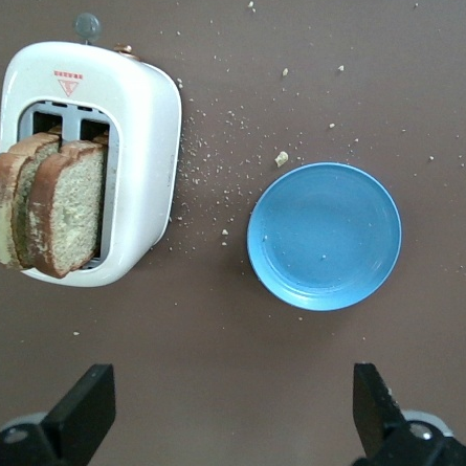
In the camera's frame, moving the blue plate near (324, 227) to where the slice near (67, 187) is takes 23.1 centimetres left, 3.5 centimetres up and 22.2 centimetres back.
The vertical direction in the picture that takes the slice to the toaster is up.
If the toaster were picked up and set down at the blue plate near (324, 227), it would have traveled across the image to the right.
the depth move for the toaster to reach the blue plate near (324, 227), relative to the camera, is farther
